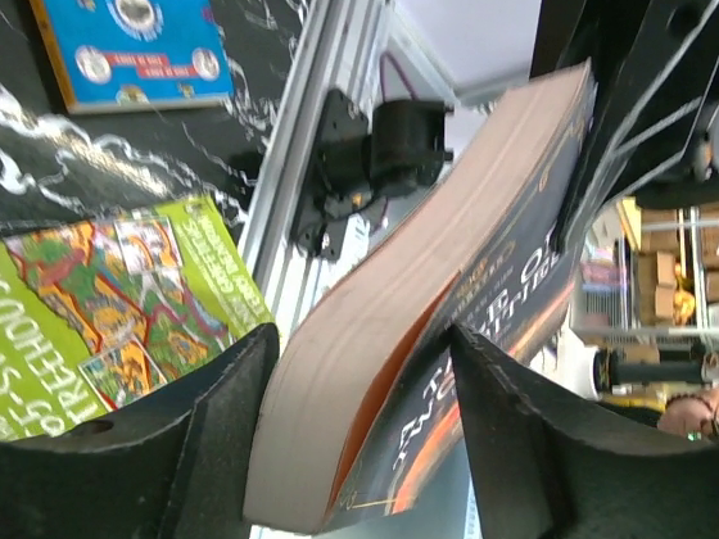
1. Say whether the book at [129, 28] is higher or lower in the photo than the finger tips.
In the photo, the book at [129, 28] appears higher than the finger tips.
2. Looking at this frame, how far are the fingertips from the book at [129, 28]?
The gap between the jaw tips and the book at [129, 28] is about 34.9 cm.
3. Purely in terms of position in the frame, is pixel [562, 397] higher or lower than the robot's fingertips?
In the frame, pixel [562, 397] appears lower than the robot's fingertips.
